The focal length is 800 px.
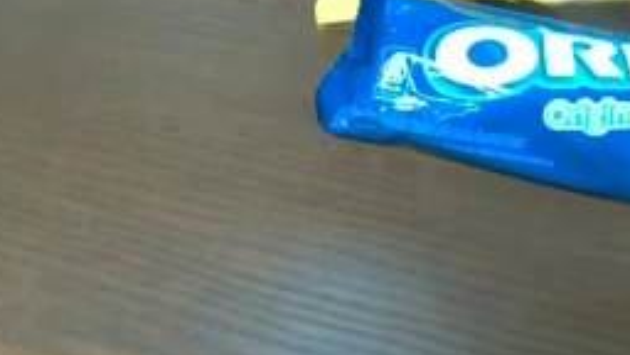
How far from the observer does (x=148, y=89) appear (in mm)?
273

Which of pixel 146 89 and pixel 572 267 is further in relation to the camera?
pixel 146 89

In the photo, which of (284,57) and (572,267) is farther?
(284,57)

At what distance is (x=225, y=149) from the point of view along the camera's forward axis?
10.21 inches

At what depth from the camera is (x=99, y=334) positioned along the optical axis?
21.3 centimetres

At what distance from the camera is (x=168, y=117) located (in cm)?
26.6

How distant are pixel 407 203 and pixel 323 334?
54mm

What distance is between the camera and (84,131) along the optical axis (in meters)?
0.258

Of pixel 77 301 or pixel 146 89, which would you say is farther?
pixel 146 89

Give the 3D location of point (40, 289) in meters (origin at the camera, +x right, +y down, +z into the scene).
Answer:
(-0.078, 0.032, 0.220)

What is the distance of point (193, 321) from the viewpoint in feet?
0.718

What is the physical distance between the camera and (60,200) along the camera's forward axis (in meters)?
0.240

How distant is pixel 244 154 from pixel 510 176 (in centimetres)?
8.6

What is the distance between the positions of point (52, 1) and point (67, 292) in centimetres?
12.6

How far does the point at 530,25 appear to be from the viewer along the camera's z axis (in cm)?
25.4

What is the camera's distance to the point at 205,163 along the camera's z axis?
0.255 metres

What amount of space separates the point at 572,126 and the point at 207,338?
12.3cm

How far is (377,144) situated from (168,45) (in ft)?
0.274

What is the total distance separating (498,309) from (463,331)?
0.013 metres

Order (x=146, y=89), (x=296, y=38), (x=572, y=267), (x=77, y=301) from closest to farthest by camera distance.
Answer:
1. (x=77, y=301)
2. (x=572, y=267)
3. (x=146, y=89)
4. (x=296, y=38)

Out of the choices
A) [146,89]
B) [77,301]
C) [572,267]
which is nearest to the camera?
[77,301]

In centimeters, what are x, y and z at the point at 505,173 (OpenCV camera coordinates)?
(6.1, -0.1, 26.5)

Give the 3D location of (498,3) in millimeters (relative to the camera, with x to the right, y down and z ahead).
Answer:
(64, -60, 293)
